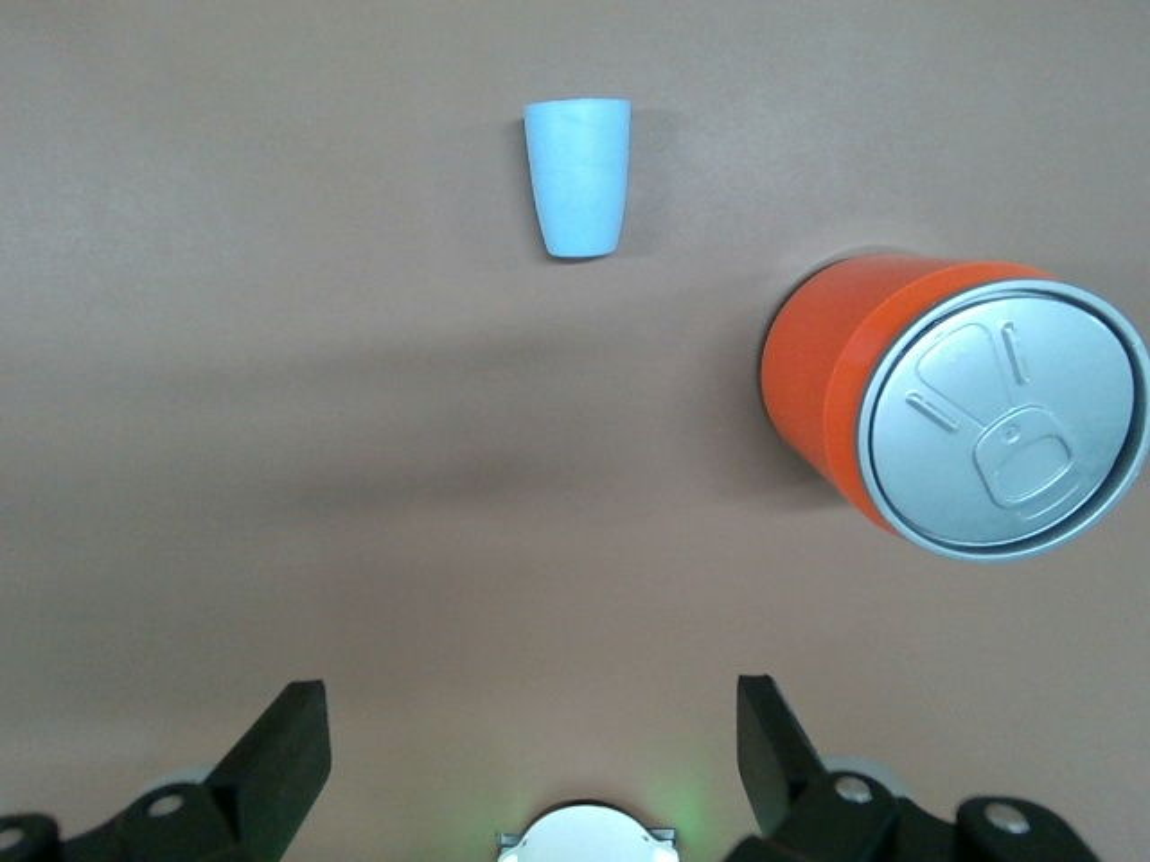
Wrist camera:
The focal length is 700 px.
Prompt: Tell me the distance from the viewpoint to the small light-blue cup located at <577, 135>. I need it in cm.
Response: That's 46.8 centimeters.

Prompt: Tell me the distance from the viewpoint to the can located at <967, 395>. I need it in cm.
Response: That's 38.4 centimeters.

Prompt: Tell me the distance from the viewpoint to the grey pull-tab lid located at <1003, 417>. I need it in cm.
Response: That's 38.6 centimeters.

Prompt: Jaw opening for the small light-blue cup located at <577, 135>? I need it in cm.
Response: That'd be about 6.7 centimeters.

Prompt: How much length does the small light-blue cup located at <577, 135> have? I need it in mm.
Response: I'd guess 109 millimeters.

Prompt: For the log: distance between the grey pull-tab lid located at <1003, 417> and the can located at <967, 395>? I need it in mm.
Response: It comes to 25 millimeters.

